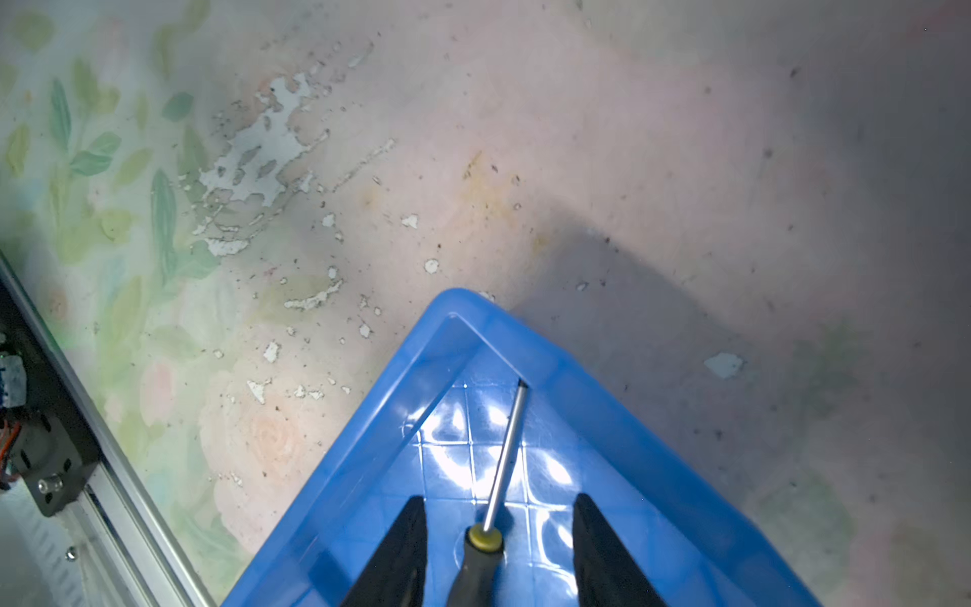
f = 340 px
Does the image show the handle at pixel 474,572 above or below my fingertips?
The handle at pixel 474,572 appears below the fingertips in the image.

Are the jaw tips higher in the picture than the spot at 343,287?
No.

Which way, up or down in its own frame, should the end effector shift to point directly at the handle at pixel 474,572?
It's down.

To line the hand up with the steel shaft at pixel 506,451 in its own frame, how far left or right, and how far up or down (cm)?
It's 0.7 cm right and 2.8 cm down.

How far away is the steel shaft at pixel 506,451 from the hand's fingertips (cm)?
Around 5.4 cm, I'd say.

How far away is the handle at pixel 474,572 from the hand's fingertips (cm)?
Around 7.0 cm, I'd say.

